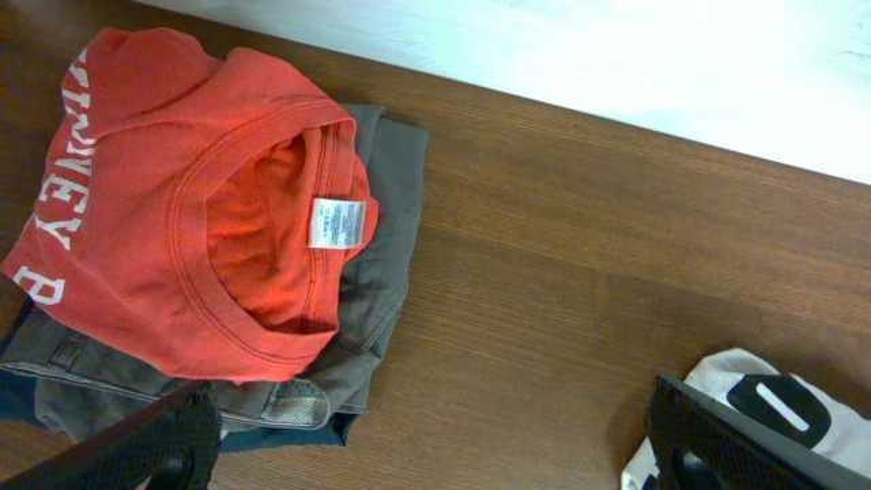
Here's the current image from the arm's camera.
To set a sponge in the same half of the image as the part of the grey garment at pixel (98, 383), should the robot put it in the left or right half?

Left

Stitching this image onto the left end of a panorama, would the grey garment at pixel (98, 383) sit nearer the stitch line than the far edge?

No

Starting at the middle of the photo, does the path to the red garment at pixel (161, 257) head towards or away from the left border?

Towards

